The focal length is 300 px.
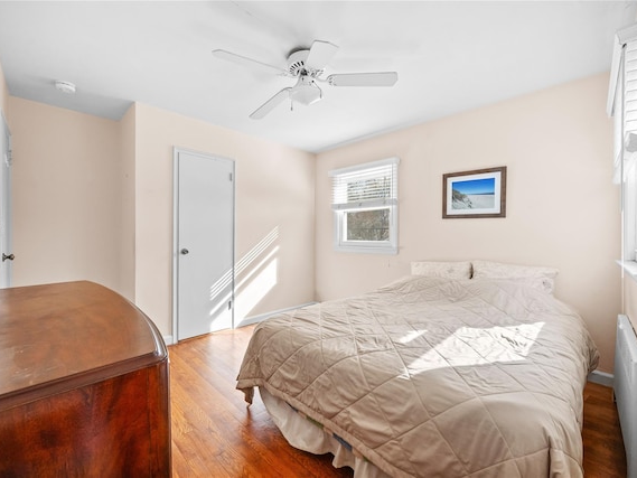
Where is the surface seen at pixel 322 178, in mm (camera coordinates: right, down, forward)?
(68, -914, 4539)

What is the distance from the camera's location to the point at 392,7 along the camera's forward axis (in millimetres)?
1696

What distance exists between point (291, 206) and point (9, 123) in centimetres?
296

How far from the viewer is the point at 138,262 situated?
297cm

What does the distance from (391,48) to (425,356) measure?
6.47ft

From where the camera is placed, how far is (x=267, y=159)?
4048 millimetres

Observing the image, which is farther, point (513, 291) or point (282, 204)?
point (282, 204)

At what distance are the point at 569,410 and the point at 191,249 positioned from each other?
327 cm

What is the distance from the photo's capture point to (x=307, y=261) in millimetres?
4582

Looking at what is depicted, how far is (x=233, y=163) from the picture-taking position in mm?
3678

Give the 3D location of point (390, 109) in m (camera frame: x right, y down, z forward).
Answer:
(0.73, -1.31, 3.04)

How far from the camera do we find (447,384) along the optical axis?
1182 mm

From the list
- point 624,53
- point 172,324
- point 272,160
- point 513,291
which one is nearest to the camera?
point 624,53

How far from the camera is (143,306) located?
299cm

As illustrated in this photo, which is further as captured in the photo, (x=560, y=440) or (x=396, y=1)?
(x=396, y=1)

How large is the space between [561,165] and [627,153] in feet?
3.16

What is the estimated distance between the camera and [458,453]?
3.38 ft

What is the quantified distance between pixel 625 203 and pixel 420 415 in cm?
192

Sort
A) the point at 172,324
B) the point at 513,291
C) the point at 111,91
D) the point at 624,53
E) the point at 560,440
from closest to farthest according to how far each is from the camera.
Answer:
the point at 560,440, the point at 624,53, the point at 513,291, the point at 111,91, the point at 172,324

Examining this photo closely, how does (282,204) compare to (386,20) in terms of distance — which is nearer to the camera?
(386,20)

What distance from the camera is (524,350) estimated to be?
151 centimetres

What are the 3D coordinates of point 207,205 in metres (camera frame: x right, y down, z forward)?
(-1.28, -0.39, 3.46)

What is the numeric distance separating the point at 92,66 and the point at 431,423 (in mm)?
3161
